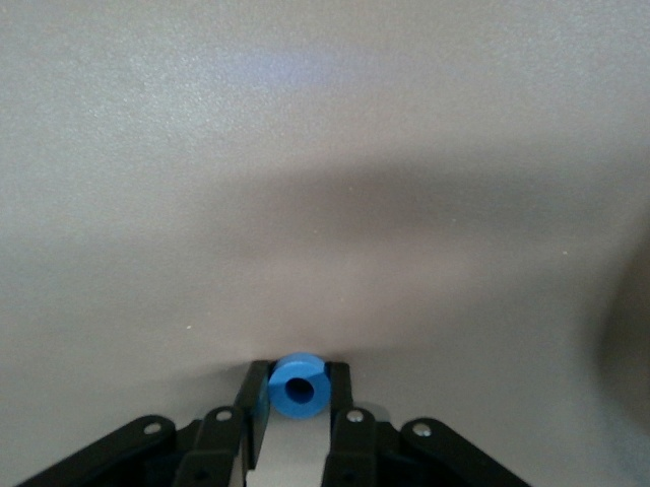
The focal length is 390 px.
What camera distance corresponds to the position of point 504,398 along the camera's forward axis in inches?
6.29

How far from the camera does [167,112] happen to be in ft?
0.442

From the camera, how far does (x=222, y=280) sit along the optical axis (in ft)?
0.487

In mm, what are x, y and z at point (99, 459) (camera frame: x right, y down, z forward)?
(-58, 54, 98)

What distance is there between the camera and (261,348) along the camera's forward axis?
15.5cm

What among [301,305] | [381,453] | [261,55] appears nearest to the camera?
[381,453]

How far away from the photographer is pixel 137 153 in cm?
13.8

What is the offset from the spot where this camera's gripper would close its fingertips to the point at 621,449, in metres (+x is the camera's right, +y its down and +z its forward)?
(0.135, 0.027, 0.001)

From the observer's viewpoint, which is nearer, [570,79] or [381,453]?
[381,453]

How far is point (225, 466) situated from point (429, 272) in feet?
0.307

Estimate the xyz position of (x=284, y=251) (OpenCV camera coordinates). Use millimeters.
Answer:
(-16, 2, 146)

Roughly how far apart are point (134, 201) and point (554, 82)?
0.500 feet

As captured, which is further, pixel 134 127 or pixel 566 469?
pixel 566 469

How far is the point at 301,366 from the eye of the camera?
0.148 metres

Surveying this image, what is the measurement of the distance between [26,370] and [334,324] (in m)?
0.126

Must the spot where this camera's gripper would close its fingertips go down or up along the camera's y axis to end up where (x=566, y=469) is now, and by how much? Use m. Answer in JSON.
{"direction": "down", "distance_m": 0.037}

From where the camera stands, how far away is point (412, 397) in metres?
0.160

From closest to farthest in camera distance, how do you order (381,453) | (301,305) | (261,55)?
(381,453) → (261,55) → (301,305)

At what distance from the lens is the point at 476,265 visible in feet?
0.482

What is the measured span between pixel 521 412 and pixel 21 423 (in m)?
0.208

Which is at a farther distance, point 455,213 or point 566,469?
point 566,469

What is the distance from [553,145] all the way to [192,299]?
0.469ft

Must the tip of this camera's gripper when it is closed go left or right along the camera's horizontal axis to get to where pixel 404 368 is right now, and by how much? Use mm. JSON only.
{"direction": "right", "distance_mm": 42}

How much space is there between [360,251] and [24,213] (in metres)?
0.124

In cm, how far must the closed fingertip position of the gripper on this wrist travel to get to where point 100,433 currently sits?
8.7

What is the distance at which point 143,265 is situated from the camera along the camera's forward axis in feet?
0.483

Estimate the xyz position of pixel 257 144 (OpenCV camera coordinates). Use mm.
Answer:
(-24, -35, 137)
